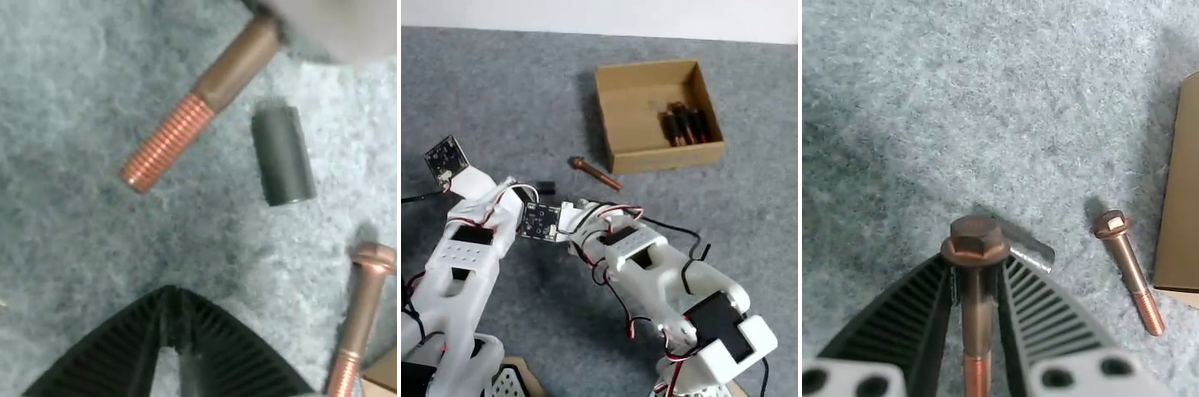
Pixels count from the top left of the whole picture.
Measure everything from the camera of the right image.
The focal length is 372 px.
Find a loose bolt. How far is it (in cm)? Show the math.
Pixel: (1129, 271)
Edges: (1104, 213), (1165, 326)
Span in the image = √((1165 − 1104)² + (326 − 213)²) = 128 px
Physical span ≈ 7.5 cm
Depth = focal length × physical span ÷ span in the image = 372 × 7.5 ÷ 128 = 21.8 cm
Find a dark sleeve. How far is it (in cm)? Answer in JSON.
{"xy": [1030, 250], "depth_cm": 17.5}
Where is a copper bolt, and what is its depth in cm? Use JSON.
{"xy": [971, 249], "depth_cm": 10.7}
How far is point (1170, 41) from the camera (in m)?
0.28
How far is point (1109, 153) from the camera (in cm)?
22.8
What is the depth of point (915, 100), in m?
0.17
